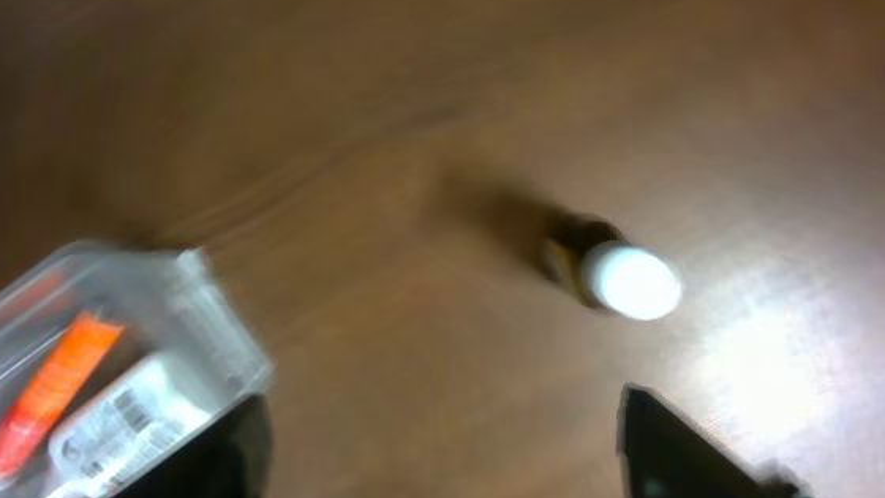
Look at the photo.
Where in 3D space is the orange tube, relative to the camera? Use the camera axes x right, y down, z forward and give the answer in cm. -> [-21.0, 6.4, 32.0]
